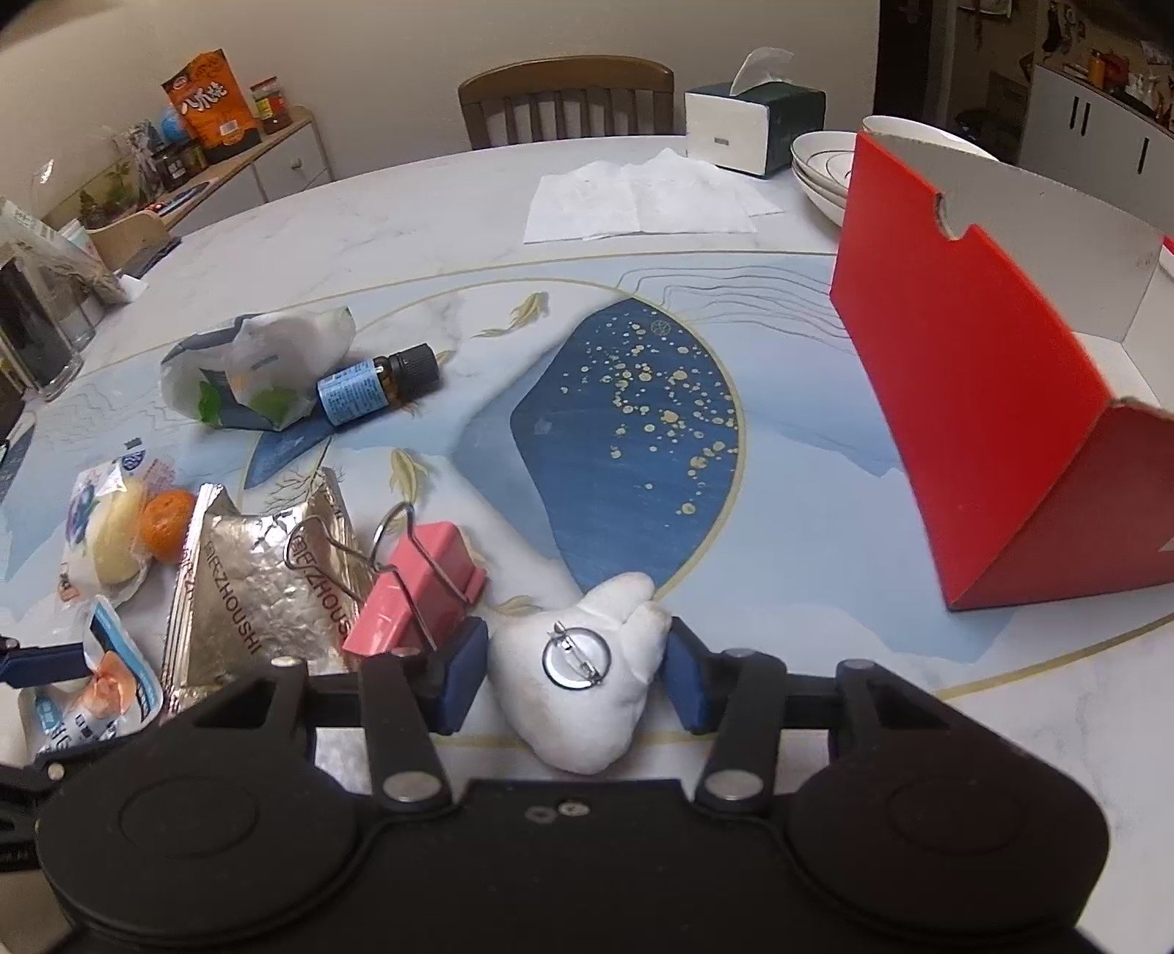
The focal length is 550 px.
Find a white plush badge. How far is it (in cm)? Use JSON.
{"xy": [577, 730], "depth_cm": 12.8}
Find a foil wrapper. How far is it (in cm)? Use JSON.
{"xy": [242, 607], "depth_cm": 16.8}
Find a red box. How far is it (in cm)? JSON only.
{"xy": [1004, 306], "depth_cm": 12.4}
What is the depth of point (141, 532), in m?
0.20
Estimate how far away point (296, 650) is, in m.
0.17
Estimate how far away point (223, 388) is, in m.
0.26
